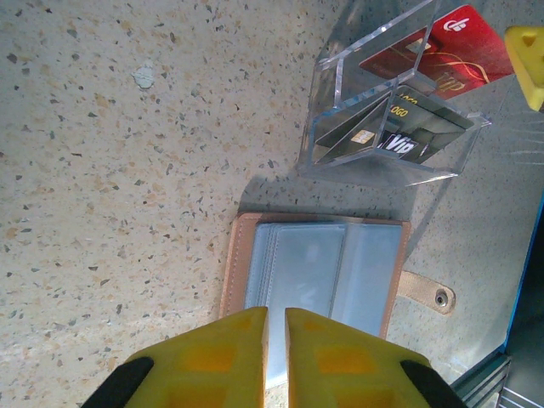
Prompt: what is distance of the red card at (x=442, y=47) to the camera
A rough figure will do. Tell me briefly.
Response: The red card at (x=442, y=47) has a depth from the camera of 16 centimeters.

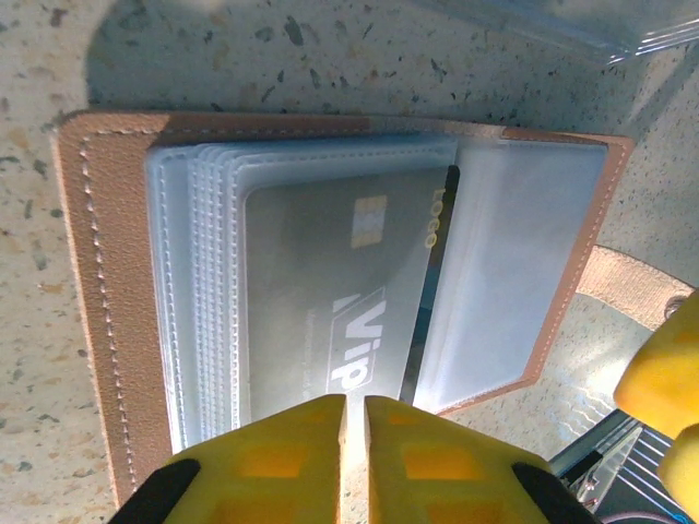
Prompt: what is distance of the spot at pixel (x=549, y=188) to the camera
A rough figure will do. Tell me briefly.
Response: The spot at pixel (x=549, y=188) has a depth from the camera of 13 centimeters.

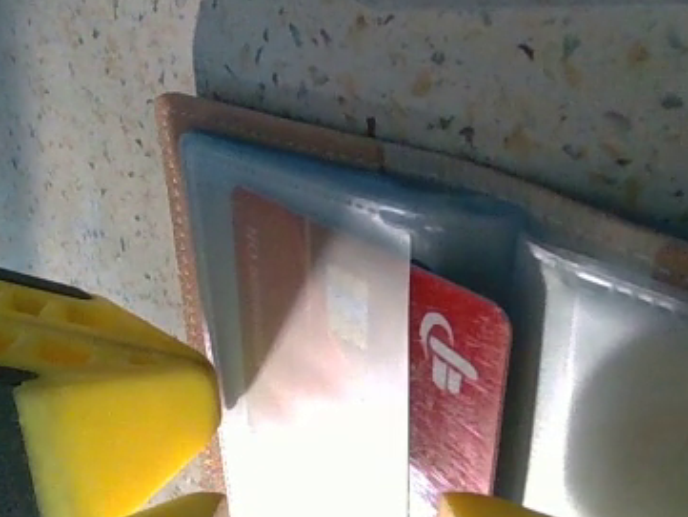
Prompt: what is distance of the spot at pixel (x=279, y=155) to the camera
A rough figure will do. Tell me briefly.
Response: The spot at pixel (x=279, y=155) has a depth from the camera of 11 centimeters.

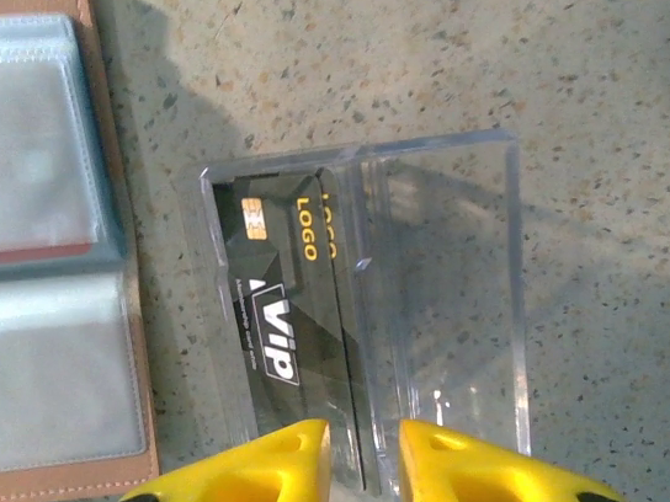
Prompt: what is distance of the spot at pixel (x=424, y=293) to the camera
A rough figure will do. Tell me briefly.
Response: The spot at pixel (x=424, y=293) has a depth from the camera of 17 centimeters.

